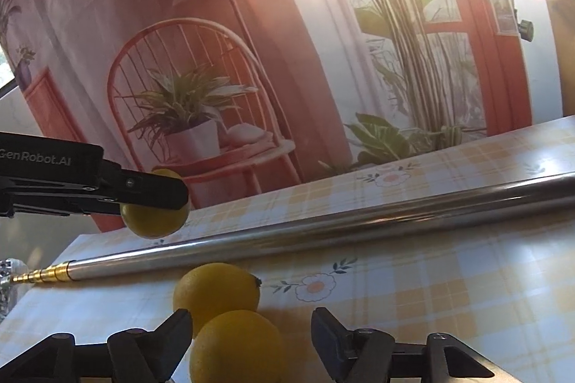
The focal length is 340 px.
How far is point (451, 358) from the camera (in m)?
0.076
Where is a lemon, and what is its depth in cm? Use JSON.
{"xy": [238, 363], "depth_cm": 16.0}
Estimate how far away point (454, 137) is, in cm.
52.9
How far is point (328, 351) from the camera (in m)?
0.105
